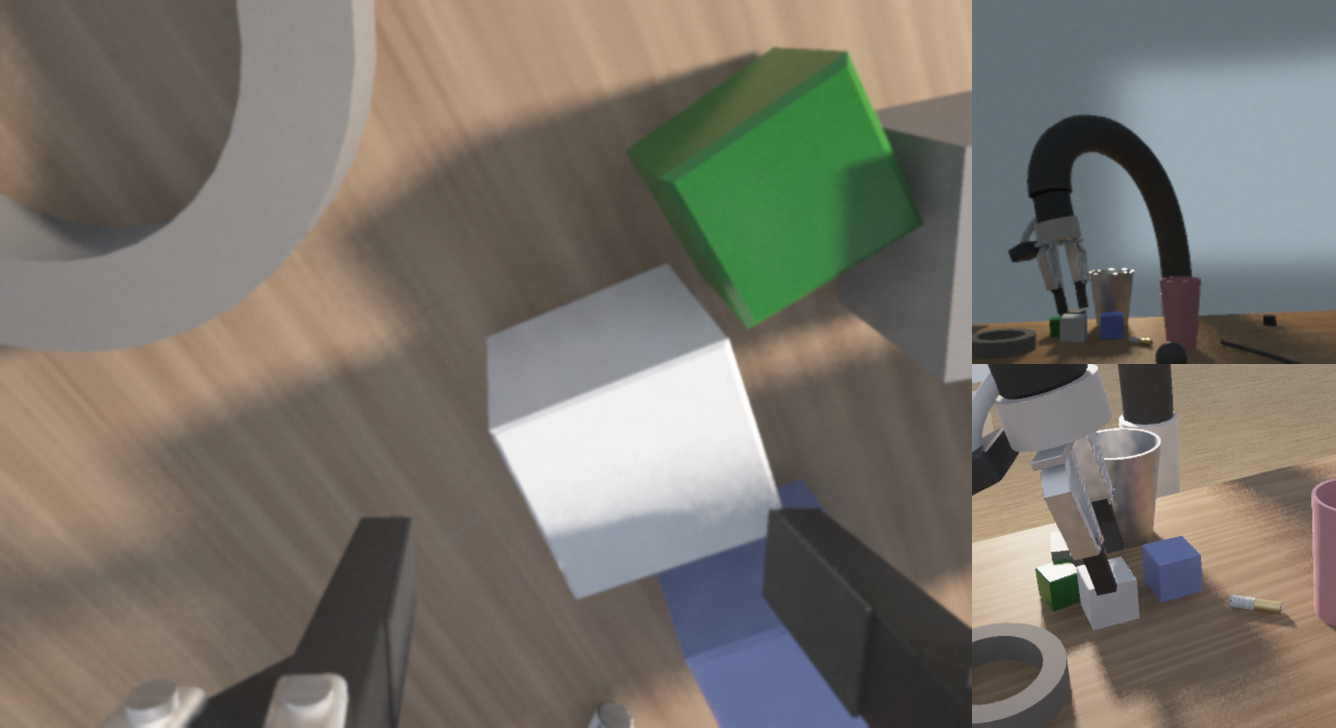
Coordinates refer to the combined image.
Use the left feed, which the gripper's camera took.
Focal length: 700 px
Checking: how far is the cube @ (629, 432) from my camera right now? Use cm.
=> 11.6
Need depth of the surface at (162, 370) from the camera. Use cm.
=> 15.6
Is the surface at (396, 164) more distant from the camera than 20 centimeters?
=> nope
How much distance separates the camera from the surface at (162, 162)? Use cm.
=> 13.6
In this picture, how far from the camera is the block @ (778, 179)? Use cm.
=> 10.8
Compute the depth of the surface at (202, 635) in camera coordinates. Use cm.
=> 19.1
